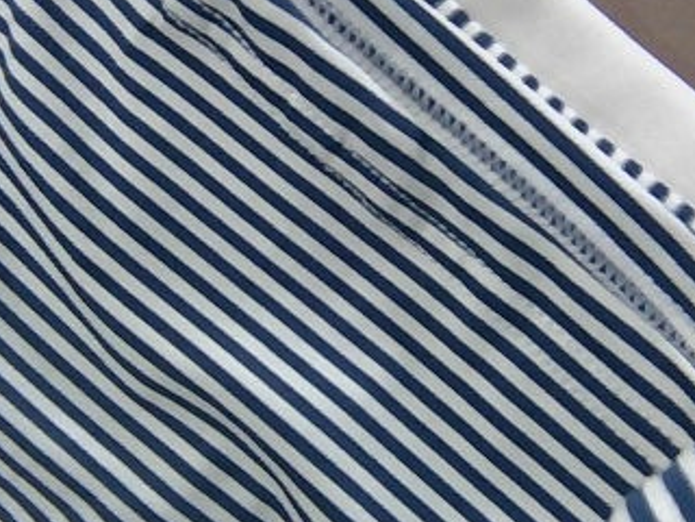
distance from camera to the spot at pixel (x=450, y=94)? Around 213mm.
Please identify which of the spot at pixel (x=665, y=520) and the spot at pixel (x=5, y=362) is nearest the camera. The spot at pixel (x=665, y=520).
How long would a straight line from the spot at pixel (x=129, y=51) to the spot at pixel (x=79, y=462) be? Around 93mm.
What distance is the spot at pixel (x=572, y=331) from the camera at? Around 212mm.
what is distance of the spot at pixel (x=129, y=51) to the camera Around 224mm.
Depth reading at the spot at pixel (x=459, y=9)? Around 217mm.
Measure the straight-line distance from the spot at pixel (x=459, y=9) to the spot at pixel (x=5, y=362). Around 130mm.
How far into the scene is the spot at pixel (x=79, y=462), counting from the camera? Around 224mm.
